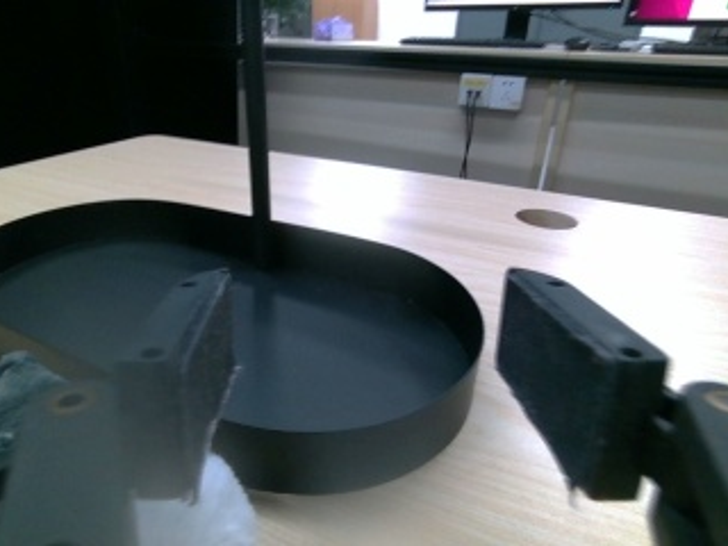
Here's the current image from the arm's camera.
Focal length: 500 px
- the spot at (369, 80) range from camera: 1.456 m
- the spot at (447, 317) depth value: 0.259 m
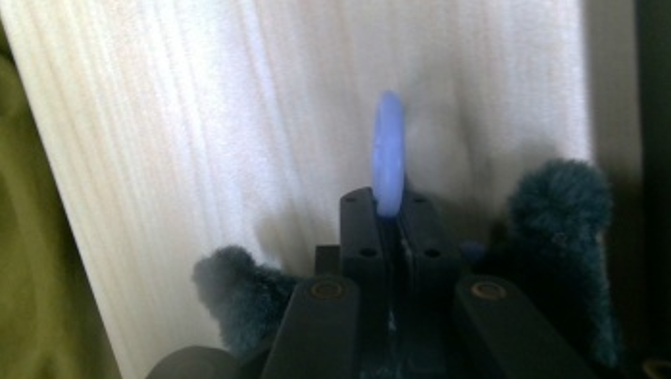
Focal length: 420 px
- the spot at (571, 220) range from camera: 0.068 m
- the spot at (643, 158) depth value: 0.087 m
